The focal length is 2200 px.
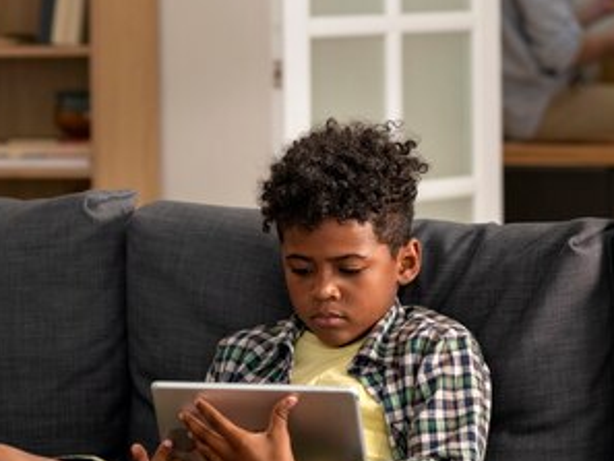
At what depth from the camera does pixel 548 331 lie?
277 cm

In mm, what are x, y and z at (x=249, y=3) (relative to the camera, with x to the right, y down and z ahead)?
(-131, -514, 4980)

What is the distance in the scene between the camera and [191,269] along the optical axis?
117 inches

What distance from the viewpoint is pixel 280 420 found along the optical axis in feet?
8.43

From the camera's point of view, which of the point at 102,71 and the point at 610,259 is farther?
the point at 102,71

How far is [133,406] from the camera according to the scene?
9.99ft

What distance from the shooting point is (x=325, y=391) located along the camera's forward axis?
2.56 metres

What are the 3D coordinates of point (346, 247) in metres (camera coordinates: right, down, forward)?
(0.05, 0.02, 2.74)

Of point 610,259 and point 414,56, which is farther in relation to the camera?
point 414,56

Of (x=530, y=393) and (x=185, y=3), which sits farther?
(x=185, y=3)

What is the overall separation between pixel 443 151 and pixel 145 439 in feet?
7.79

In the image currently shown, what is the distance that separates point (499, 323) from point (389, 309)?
14cm

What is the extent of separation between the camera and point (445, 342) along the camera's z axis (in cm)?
271

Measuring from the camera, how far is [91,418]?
3.03 metres

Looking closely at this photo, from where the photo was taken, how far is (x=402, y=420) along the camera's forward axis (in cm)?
271

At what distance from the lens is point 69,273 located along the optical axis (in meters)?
3.05

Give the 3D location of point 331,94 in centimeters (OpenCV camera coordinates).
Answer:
(6, -31, 503)

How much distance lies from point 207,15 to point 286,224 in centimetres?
234

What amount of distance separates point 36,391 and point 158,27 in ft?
7.31

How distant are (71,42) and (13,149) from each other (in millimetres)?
310

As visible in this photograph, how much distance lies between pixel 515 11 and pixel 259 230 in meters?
3.10
